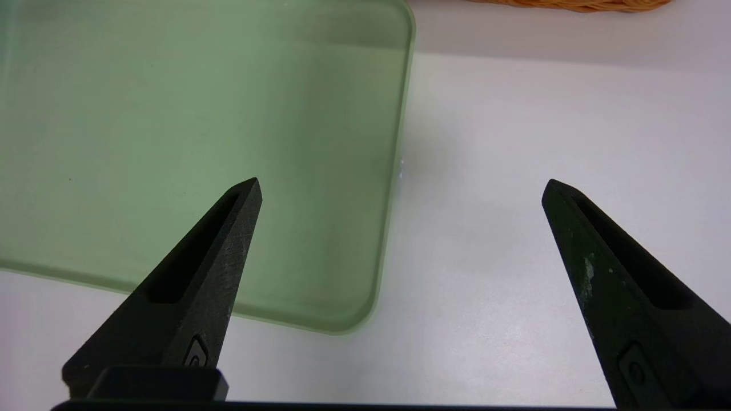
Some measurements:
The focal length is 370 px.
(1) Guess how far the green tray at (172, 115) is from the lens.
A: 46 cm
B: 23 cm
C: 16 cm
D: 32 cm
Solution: D: 32 cm
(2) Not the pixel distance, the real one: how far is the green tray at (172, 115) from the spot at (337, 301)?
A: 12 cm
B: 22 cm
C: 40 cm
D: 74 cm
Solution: B: 22 cm
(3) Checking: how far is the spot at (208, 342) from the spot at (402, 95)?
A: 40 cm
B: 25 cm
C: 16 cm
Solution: B: 25 cm
